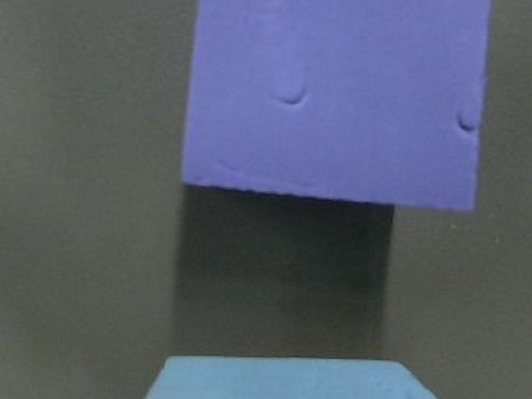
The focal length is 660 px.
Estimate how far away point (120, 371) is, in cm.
19.5
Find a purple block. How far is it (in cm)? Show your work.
Position in the image: (342, 25)
Edges: (196, 41), (483, 68)
Span in the image = √((483 - 196)² + (68 - 41)²) = 288 px
Physical span ≈ 5.9 cm
Depth = focal length × physical span / span in the image = 660 × 5.9 / 288 = 13.5 cm
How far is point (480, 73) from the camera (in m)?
0.136
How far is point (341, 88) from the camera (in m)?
0.136
